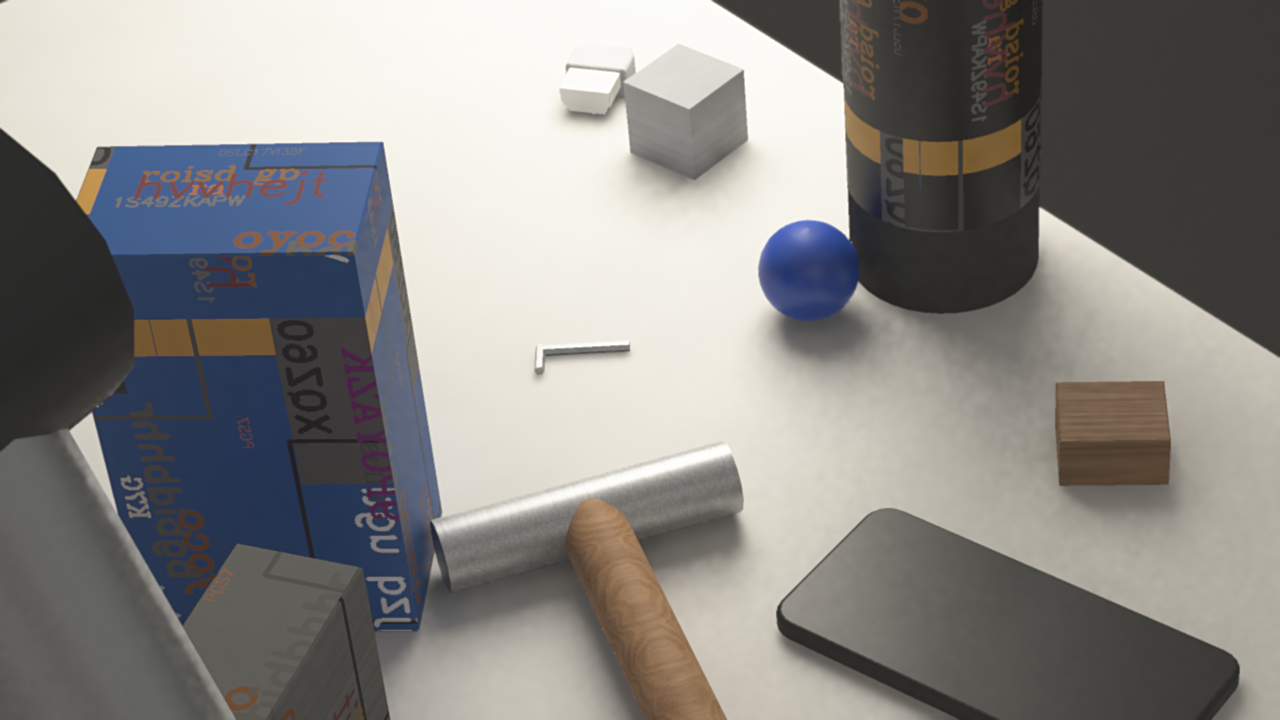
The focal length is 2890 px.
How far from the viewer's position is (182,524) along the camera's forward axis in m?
0.99

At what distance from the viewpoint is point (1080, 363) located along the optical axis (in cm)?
110.5

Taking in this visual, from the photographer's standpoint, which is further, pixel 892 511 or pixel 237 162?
pixel 892 511

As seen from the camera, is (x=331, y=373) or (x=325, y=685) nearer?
(x=325, y=685)

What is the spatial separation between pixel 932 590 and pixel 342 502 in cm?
20.6

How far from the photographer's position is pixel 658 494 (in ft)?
3.38

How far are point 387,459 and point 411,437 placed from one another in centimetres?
4.0

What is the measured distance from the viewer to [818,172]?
3.990 feet

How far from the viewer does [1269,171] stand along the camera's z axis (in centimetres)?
230.9

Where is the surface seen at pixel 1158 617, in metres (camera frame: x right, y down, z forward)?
(0.179, 0.089, 0.995)

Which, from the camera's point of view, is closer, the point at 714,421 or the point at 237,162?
the point at 237,162

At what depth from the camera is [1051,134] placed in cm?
237.2

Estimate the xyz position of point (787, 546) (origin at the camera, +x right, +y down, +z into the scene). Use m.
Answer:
(0.053, 0.067, 1.037)

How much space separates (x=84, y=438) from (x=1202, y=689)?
0.44 m

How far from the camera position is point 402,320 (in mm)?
991

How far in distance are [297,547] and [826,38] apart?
157.9 centimetres

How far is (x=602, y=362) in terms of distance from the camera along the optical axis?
112.7cm
